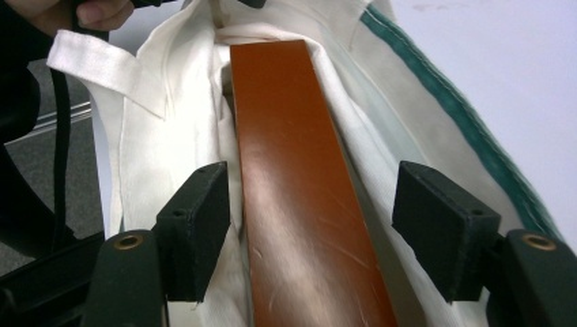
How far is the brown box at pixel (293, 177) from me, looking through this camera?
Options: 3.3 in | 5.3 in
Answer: 5.3 in
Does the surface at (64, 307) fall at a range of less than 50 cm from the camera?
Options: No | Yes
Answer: Yes
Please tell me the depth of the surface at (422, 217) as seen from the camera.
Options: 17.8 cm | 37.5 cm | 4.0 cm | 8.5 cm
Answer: 8.5 cm
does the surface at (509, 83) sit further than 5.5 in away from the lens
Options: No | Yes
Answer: Yes
